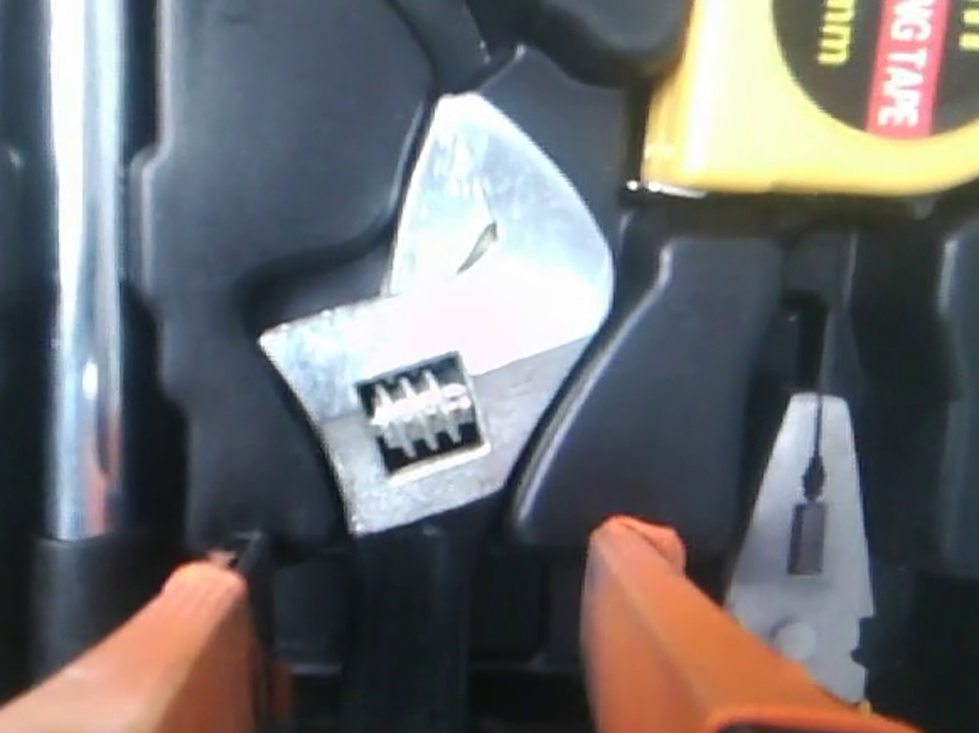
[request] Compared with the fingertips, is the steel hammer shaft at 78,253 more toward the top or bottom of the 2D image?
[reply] top
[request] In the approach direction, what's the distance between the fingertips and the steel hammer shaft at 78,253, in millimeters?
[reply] 6 millimeters
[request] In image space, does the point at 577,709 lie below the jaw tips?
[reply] yes
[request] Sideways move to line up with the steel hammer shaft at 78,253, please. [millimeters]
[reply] 46 millimeters to the left
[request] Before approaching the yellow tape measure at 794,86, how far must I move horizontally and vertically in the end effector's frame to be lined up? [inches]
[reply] 1.9 inches to the right and 2.7 inches up
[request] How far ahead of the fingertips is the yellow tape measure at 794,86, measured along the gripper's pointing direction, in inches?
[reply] 0.5 inches
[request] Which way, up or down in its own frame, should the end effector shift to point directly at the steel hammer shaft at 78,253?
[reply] up
